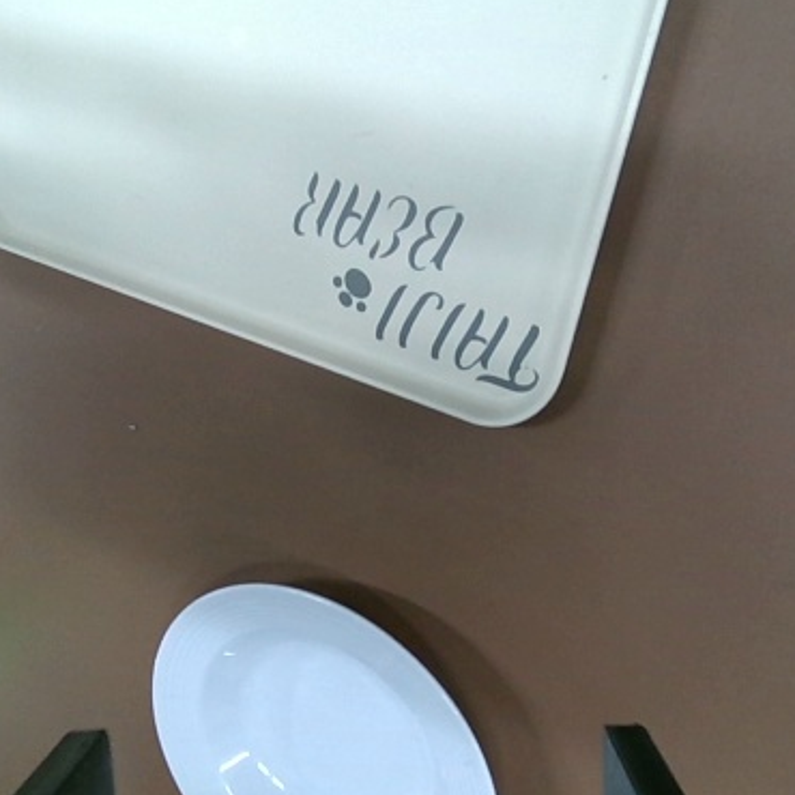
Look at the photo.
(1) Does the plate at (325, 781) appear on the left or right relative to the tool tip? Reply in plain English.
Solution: Hmm, left.
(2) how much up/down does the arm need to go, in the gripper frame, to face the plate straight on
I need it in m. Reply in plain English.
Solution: 0.17 m down relative to the gripper axis.
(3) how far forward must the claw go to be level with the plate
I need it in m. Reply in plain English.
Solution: About 0.30 m, forward only.
